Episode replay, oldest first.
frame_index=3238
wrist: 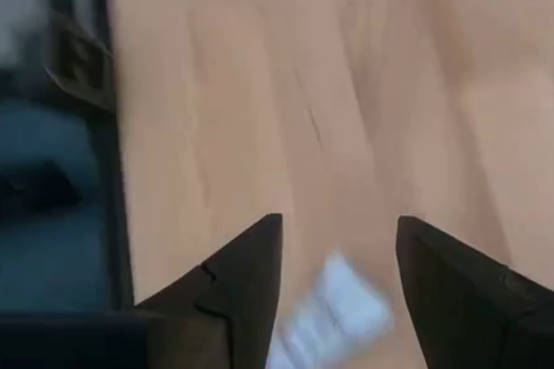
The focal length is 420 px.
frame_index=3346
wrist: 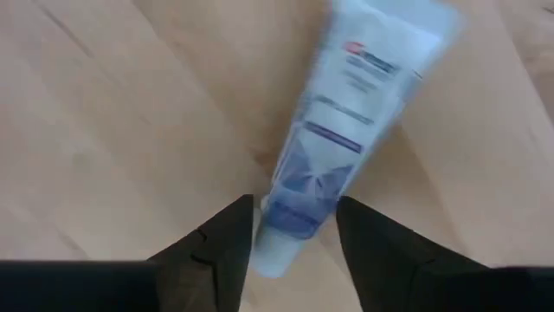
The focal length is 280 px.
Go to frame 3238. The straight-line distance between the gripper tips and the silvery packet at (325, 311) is 4 in.
